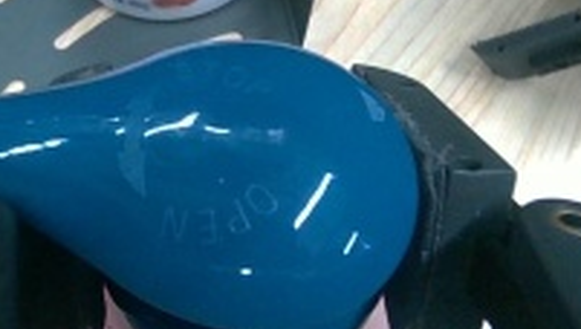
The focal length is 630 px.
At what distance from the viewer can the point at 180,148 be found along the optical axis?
0.074 metres

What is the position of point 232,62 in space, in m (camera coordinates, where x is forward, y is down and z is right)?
(0.081, -0.013, -0.008)

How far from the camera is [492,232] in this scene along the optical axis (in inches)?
3.33

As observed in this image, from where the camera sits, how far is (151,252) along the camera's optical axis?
74 mm

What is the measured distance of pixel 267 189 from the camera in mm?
74

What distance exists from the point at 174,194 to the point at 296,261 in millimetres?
16

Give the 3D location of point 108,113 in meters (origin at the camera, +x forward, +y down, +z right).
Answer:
(0.076, -0.006, -0.023)

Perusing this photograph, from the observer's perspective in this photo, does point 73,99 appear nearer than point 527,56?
Yes

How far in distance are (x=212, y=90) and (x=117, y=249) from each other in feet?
0.075

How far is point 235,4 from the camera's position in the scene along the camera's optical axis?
10.69 inches

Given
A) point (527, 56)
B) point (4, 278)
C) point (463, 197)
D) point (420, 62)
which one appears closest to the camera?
point (4, 278)

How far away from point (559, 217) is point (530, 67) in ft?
0.623

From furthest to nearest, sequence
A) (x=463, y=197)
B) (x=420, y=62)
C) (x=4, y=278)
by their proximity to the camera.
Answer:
(x=420, y=62) → (x=463, y=197) → (x=4, y=278)

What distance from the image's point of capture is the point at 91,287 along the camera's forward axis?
8.5 centimetres

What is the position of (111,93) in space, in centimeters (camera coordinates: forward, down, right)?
(7.8, -0.9, -2.3)

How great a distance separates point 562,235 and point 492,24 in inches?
8.88

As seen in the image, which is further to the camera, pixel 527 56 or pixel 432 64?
pixel 432 64

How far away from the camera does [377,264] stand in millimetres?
78

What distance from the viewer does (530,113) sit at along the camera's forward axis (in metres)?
0.269

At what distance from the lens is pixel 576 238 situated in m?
0.076

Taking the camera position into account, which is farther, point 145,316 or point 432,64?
point 432,64

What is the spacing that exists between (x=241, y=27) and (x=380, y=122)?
0.196 metres
